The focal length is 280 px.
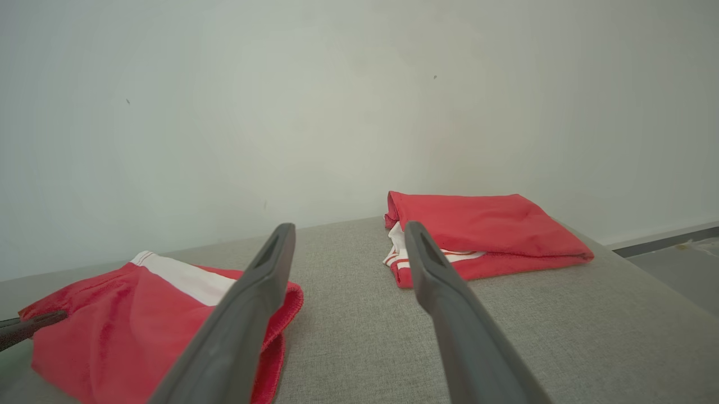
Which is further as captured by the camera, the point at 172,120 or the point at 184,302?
the point at 172,120

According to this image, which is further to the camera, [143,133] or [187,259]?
[143,133]

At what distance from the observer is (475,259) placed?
29.4 centimetres

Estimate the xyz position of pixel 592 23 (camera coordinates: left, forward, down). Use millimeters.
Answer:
(-464, 521, -397)

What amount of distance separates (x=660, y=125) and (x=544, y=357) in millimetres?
786

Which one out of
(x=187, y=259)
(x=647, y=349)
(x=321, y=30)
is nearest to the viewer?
(x=647, y=349)

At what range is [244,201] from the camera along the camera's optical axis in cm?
59.2

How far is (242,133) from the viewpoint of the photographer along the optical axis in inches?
21.29

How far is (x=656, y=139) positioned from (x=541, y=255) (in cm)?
66.2

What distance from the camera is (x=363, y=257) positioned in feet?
1.12

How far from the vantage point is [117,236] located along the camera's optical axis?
23.13 inches

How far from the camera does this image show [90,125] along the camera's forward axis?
504 millimetres

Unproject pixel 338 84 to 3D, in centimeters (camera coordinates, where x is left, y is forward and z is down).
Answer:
(4.0, 52.6, -26.5)

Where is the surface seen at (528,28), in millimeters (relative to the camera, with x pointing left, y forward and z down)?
(-327, 517, -376)

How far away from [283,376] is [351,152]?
456 millimetres

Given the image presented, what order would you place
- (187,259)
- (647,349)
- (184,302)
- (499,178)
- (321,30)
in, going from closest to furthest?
(647,349), (184,302), (187,259), (321,30), (499,178)

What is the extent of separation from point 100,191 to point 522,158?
35.64 inches

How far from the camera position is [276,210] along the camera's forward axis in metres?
0.61

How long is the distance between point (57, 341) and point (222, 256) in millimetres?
181

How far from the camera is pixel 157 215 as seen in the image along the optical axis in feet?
1.91

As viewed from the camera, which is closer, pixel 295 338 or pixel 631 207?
pixel 295 338

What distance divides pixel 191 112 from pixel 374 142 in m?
0.36

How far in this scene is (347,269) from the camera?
32.2 centimetres
